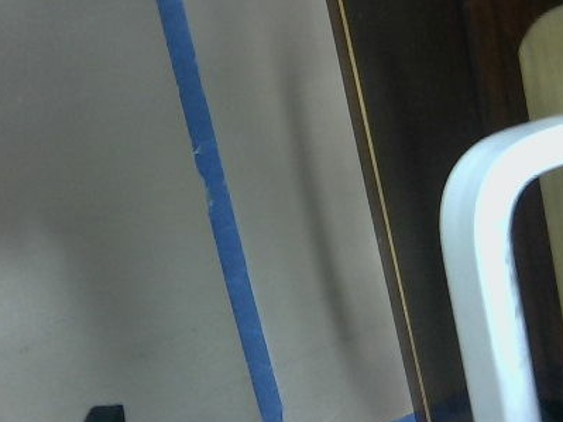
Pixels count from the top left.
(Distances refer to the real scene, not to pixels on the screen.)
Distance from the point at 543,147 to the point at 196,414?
198 millimeters.

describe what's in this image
A close-up of a grey surface with a strip of blue tape running down it, next to a dark area with a thin tan edge and a curved white bar on the right.

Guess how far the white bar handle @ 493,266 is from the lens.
134 millimeters.

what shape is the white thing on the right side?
It's a smooth, rounded bar that curves over at the top like a hook.

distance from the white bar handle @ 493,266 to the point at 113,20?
174 millimeters.

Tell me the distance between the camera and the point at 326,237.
289 millimeters.

